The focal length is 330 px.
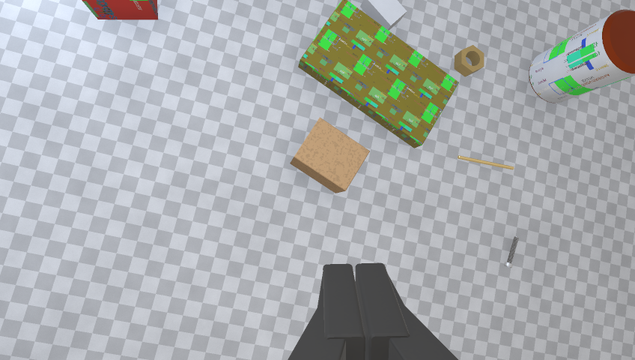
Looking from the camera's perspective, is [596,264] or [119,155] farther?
[596,264]

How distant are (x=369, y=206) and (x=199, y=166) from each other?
207 mm

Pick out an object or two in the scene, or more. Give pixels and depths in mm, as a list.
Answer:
- nut (474,58): 447 mm
- block (384,11): 416 mm
- box (329,157): 356 mm
- can (586,59): 383 mm
- bolt (511,253): 431 mm

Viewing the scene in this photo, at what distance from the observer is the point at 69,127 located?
0.362m

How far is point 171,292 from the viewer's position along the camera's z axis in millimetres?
364

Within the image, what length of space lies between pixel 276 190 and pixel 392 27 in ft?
0.854

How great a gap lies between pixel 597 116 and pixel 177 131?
22.57 inches

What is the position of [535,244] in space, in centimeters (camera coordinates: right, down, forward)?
(29.1, 8.6, 44.5)

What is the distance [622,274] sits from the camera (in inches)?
18.26

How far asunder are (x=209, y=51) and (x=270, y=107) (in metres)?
0.097

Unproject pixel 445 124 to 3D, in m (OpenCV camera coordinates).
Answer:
(0.168, -0.073, 0.439)

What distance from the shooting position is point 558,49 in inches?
16.57

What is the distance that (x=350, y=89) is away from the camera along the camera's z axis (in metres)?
0.396

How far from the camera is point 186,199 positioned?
0.376 m

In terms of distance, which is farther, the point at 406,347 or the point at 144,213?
the point at 144,213

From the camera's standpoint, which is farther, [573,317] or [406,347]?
[573,317]

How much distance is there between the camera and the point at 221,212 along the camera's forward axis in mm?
381

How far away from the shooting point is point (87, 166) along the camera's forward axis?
1.187 feet
